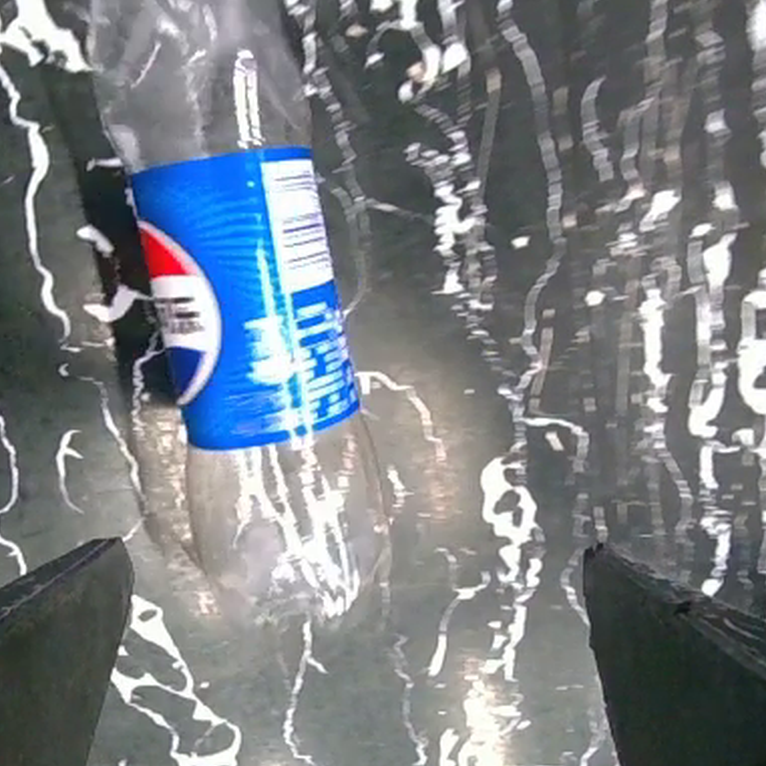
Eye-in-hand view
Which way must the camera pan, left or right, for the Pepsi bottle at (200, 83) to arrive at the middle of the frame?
left
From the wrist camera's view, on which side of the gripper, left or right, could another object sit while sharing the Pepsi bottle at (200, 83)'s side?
left
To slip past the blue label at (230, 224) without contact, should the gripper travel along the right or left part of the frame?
right
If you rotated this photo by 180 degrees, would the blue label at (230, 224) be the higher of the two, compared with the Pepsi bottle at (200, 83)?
yes
